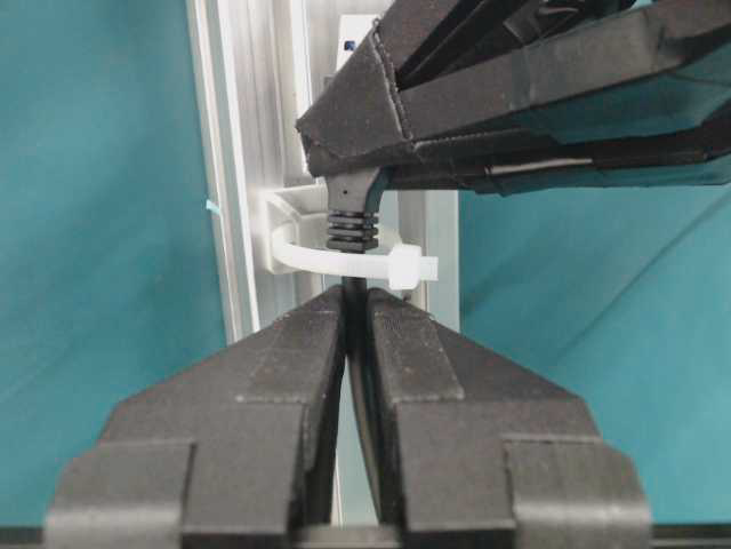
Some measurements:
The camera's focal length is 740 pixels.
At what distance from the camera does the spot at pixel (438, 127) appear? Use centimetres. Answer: 11.4 centimetres.
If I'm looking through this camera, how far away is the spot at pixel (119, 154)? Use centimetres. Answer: 17.7 centimetres.
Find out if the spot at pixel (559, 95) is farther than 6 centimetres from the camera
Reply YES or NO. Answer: YES.
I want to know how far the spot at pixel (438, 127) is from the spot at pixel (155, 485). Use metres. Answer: 0.069 metres.
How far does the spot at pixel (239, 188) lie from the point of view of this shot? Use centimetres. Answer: 16.6 centimetres.
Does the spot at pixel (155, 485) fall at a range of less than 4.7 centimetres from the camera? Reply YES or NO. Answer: NO.
